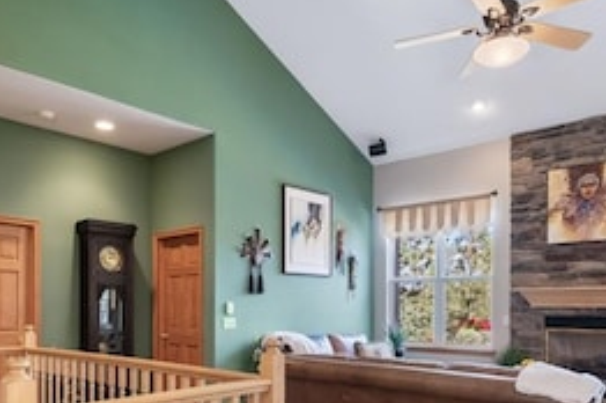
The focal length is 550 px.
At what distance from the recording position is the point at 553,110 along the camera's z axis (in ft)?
20.9

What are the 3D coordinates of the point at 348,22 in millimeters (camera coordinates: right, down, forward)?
(429, -1712, 5884)

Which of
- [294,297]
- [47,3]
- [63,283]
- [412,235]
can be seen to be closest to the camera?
[47,3]

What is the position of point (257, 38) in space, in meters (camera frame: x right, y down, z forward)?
(-0.51, -1.69, 6.34)

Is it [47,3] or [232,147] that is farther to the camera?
[232,147]

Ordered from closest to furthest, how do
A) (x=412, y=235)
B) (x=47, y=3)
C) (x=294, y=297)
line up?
(x=47, y=3)
(x=294, y=297)
(x=412, y=235)

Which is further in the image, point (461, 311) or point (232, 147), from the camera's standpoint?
point (461, 311)

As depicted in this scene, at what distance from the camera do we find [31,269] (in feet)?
16.8

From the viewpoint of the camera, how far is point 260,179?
240 inches

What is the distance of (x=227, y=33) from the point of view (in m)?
5.97

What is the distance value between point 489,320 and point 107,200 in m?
4.64

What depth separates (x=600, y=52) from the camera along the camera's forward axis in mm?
5580

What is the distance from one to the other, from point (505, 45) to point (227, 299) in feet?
11.1

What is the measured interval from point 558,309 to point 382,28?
353 cm

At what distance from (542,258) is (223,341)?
3721 millimetres

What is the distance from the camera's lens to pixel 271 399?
2.36 metres

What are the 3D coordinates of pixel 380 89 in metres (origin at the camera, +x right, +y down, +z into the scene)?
(0.87, -1.22, 6.69)

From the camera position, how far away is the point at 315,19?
5957 millimetres

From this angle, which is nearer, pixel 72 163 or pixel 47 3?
pixel 47 3

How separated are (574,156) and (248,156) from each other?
3580mm

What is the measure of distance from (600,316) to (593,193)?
131 cm

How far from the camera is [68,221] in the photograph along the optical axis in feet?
18.0

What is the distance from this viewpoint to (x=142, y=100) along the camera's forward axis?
500cm
